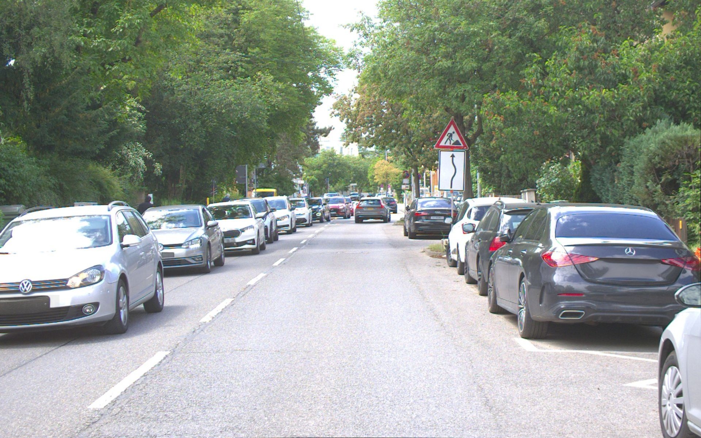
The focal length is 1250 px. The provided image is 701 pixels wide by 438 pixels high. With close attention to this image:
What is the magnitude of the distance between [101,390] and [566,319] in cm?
476

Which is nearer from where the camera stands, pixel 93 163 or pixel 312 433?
pixel 312 433

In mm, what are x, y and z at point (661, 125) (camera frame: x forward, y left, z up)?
(25315, -6338, 1787)

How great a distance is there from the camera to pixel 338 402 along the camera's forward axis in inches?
364

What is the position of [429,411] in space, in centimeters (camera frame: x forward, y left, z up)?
(893, -58, -140)

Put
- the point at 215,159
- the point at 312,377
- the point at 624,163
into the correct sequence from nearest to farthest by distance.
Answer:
the point at 312,377, the point at 624,163, the point at 215,159

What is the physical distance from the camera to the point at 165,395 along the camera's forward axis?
31.7 feet

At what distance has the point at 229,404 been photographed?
9171 millimetres

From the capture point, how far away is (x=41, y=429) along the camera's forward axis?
27.1ft

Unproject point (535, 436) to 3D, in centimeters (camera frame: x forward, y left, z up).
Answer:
(809, -121, -143)

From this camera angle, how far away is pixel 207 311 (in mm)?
16551

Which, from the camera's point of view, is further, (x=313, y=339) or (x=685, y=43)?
(x=685, y=43)

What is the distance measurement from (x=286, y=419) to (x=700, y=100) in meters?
19.3

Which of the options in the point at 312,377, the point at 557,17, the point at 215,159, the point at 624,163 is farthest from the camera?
the point at 215,159

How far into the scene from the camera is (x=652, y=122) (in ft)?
85.5

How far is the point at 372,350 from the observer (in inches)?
483

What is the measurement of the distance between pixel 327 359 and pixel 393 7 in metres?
18.9

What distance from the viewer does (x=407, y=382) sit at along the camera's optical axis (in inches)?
409

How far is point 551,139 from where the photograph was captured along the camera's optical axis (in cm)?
2631

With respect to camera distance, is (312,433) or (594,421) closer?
(312,433)

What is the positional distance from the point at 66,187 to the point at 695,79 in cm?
2101

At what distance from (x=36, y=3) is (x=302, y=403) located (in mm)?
24905

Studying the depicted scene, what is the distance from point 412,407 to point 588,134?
1768 cm
